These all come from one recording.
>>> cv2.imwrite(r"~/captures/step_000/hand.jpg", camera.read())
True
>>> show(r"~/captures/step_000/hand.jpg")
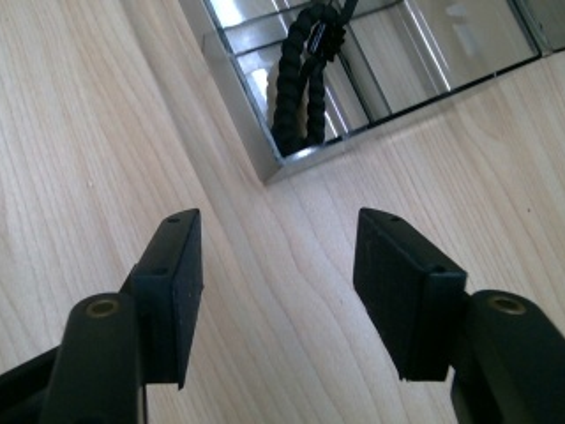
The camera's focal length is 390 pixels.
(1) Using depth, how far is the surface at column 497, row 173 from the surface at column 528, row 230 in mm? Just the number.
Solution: 34
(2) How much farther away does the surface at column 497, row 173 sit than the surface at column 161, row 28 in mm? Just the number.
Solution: 40
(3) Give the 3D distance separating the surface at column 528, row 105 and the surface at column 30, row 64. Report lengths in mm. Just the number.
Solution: 251
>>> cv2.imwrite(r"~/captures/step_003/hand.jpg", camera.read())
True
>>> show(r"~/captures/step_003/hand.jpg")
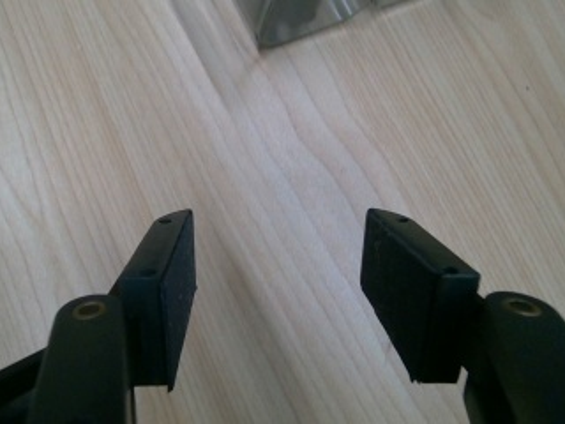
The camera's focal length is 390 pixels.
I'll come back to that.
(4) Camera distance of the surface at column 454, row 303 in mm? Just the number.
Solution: 72
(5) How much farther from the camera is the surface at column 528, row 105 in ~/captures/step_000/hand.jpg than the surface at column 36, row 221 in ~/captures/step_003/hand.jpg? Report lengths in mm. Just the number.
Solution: 89
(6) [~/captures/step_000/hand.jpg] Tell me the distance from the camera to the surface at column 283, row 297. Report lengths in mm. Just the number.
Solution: 171
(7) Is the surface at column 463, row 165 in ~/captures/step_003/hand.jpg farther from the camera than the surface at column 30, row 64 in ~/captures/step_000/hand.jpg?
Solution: yes
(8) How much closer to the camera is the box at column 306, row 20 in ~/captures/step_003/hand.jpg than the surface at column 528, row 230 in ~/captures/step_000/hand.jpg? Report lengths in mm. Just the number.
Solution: 36
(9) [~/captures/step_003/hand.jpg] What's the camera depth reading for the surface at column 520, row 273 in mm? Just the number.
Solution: 192
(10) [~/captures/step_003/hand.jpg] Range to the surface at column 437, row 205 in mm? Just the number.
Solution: 184
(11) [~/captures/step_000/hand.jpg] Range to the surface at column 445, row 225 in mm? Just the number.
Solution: 198
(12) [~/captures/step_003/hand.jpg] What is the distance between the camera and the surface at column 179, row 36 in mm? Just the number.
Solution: 158
